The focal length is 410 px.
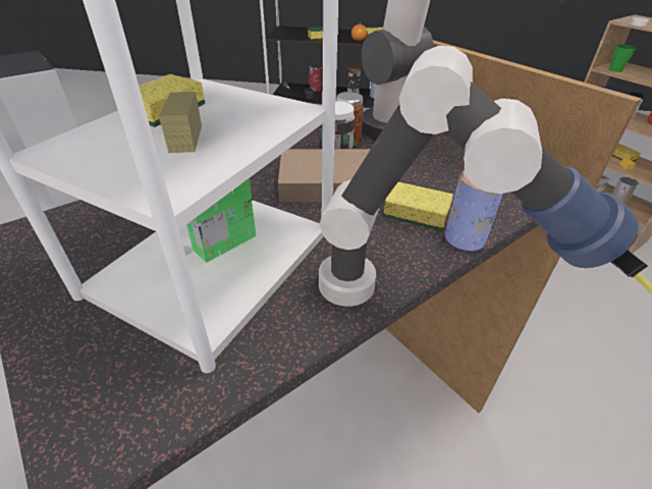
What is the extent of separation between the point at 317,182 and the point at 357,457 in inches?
37.90

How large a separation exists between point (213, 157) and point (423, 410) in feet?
4.137

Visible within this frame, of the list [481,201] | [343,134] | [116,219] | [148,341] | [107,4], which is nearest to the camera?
[107,4]

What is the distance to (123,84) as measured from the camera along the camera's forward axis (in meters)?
0.270

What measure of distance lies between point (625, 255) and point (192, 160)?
44.2cm

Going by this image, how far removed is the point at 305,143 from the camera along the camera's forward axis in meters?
0.948

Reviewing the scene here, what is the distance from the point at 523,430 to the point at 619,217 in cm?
123.4

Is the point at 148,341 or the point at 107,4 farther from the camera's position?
the point at 148,341

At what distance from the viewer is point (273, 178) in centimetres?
82.5

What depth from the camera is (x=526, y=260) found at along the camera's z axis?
1014 mm

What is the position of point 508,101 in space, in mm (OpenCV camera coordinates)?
(166, -130, 373)

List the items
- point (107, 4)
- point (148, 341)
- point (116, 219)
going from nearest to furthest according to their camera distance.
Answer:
point (107, 4), point (148, 341), point (116, 219)

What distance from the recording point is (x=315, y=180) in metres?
0.743

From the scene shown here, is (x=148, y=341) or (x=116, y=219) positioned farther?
(x=116, y=219)

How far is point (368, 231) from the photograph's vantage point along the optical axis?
18.88 inches

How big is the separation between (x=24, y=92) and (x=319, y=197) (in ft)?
6.258

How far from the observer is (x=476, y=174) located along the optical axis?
36.1 cm

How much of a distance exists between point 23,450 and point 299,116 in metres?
0.476

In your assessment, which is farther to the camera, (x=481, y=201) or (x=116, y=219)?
(x=116, y=219)

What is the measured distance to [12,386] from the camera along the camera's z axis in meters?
0.469

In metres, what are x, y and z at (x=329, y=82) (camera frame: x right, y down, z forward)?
(0.005, -0.207, 0.523)

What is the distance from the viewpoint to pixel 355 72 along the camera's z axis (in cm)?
203.6

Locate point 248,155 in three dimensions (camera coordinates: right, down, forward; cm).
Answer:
(-8.5, -9.7, 44.8)
